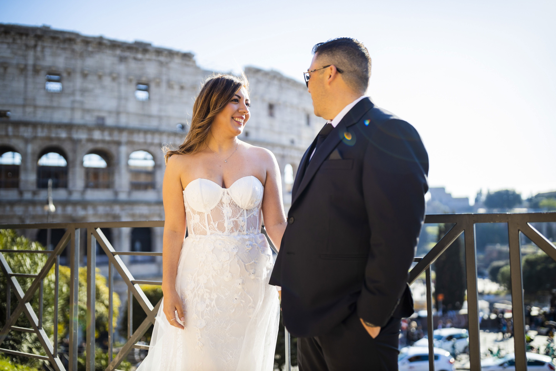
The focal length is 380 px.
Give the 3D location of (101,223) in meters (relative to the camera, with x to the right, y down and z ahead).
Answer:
(-1.49, 0.32, 3.24)

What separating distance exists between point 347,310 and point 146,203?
969 inches

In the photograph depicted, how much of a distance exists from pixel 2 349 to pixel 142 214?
2178 centimetres

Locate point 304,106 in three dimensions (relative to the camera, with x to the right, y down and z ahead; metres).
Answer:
(2.37, -7.09, 34.44)

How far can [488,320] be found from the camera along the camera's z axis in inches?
1143

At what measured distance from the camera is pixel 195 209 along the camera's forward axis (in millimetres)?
2375

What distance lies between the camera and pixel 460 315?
98.7 ft

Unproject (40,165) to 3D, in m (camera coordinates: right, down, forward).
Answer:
(-15.02, -1.25, 24.30)

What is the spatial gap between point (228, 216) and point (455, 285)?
33330 mm

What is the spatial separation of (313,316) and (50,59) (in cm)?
2779

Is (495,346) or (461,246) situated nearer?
(495,346)

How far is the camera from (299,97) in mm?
33875

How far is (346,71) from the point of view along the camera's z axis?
68.9 inches

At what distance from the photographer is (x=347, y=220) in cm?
156

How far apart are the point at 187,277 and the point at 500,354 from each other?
74.1 feet

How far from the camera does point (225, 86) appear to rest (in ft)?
7.99

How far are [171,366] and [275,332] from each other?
655 mm

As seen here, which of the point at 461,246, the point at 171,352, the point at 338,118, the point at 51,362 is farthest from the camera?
the point at 461,246

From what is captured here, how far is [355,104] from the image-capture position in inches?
67.7

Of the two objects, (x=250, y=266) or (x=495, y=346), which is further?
(x=495, y=346)

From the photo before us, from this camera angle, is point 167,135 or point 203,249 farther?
point 167,135

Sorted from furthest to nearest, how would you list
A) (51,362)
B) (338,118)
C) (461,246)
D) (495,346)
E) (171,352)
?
(461,246), (495,346), (51,362), (171,352), (338,118)

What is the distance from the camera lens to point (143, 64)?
26281 millimetres
